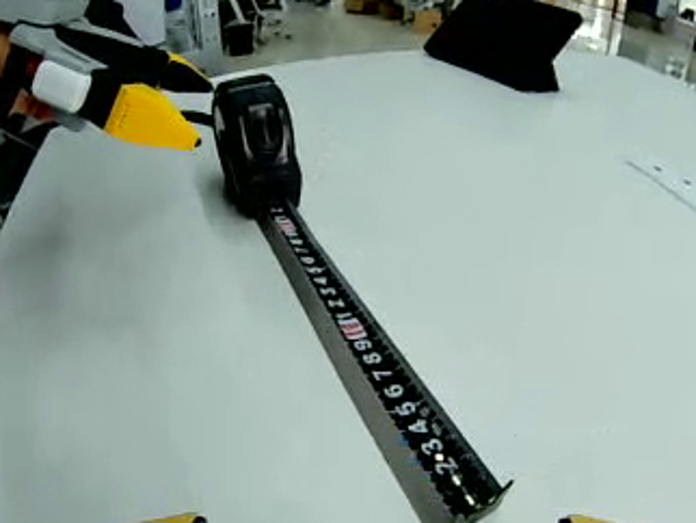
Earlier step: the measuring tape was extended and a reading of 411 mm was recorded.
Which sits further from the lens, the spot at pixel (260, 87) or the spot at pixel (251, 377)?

the spot at pixel (260, 87)

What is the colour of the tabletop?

The tabletop is white.

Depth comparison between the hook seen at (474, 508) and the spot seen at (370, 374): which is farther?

the spot seen at (370, 374)

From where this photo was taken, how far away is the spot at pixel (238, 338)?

0.219 m

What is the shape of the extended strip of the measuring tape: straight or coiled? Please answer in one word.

Straight

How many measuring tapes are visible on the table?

There is one measuring tape on the table.

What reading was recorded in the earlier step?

411 mm

